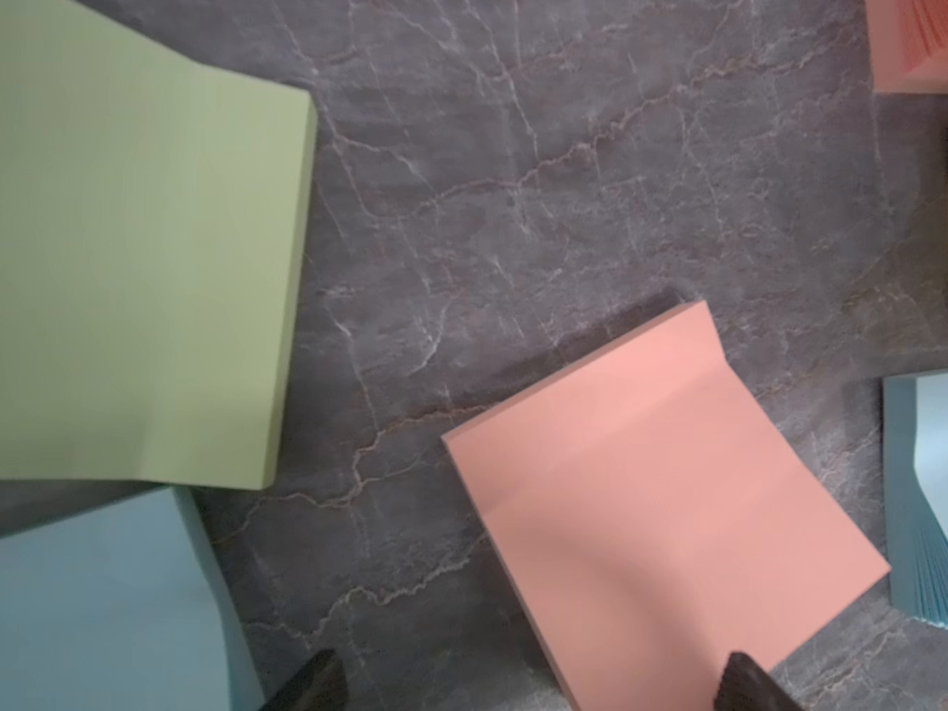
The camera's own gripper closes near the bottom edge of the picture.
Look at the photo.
Query: Robot, how far up or down in your own frame do you need to shift to line up with the pink page seen at column 680, row 549? Report lengths in cm.
Result: 1.6 up
Query: how much left or right till im lined up with the pink page seen at column 680, row 549
Report lengths in cm.
Result: 3.4 to the right
Query: Up or down from the gripper's aim in the wrist cam: how far to the green page seen at column 76, row 180? Report lengths in cm.
Result: 8.5 up
Query: Hey, is the blue page seen at column 48, row 677 within 18 centimetres of your fingertips right now?
Result: yes
Query: Along the gripper's pointing direction, how far is the fingertip plane from the green page seen at column 76, row 180? Report lengths in cm. Just the number.
Result: 3.1
